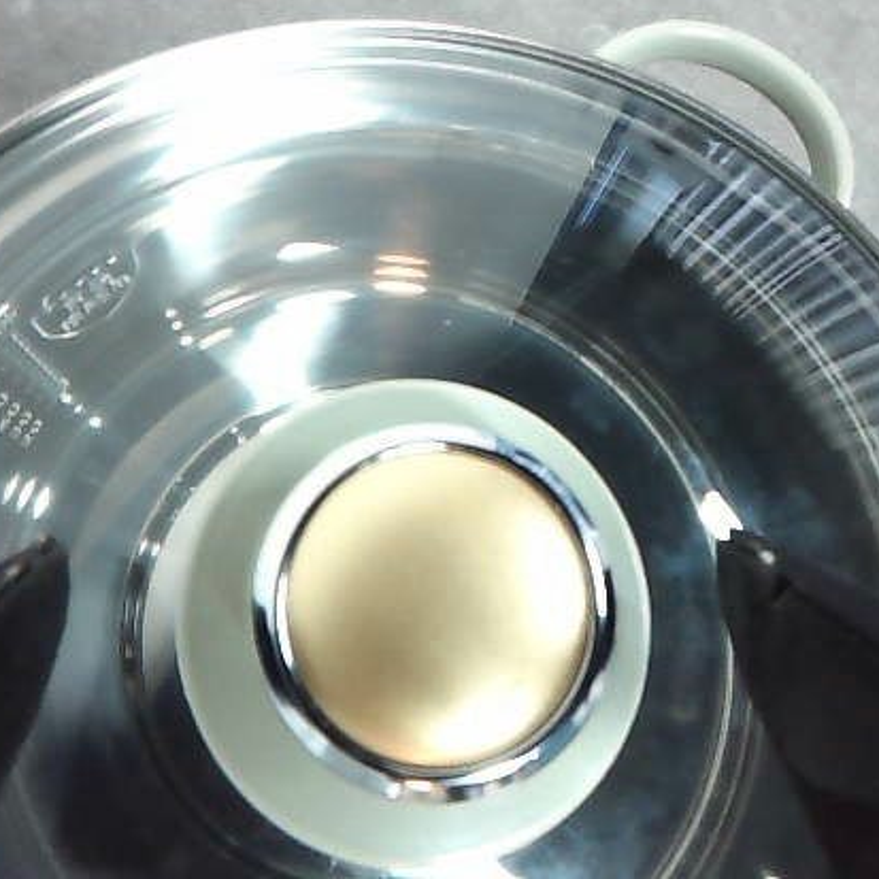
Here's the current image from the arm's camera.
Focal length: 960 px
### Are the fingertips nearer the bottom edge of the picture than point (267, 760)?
No.

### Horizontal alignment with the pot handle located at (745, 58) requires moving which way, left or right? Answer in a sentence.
Compared with the jaws, the pot handle located at (745, 58) is off to the right.

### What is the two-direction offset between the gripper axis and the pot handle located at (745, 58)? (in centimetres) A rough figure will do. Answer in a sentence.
The sideways and vertical offset from the gripper's axis to the pot handle located at (745, 58) is 8 centimetres to the right and 6 centimetres up.

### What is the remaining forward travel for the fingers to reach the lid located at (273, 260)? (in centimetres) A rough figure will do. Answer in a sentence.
Depth-wise, along the approach, the lid located at (273, 260) lies in front of the fingers by 11 centimetres.

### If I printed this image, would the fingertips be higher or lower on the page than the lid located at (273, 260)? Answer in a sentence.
The fingertips are lower in the image.

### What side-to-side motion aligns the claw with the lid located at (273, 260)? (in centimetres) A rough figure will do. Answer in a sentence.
The lateral move that lines the hand up with the lid located at (273, 260) is 3 centimetres to the left.

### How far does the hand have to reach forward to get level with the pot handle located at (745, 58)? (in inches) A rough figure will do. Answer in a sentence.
Along where the gripper points, the separation between its tips and the pot handle located at (745, 58) is 5 inches.

